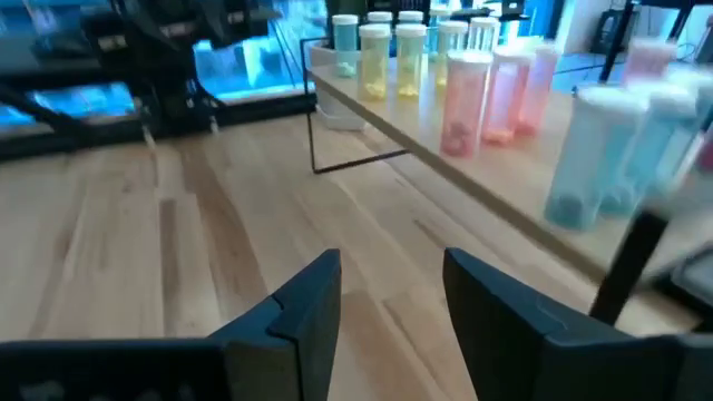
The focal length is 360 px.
Q1. Which 3D move takes the pink bottle at pixel <508, 71> to the white cap at pixel <342, 18>, stated as camera left/right, up/down and forward/back distances?
A1. 112 millimetres left / 108 millimetres up / 148 millimetres forward

Q2. To move the pink-red bottle at pixel <469, 62> onto the spot where the white cap at pixel <342, 18> is, which way and how far in camera left/right, up/down and forward/back?
A2. 82 millimetres left / 111 millimetres up / 169 millimetres forward

Q3. Does the pink-red bottle at pixel <469, 62> span less than 10 millimetres in width? Return a boolean.
A3. false

